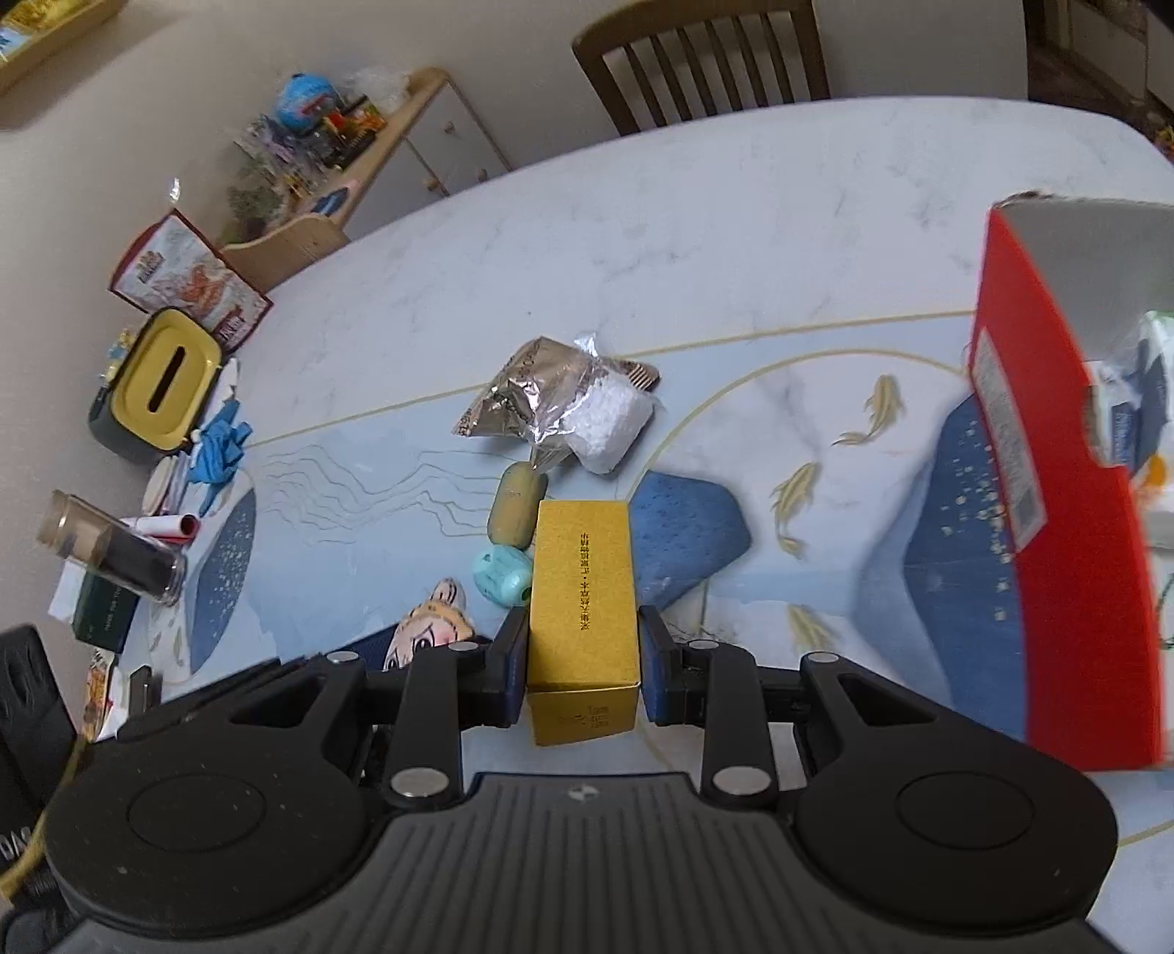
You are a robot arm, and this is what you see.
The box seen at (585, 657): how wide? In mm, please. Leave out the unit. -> 26
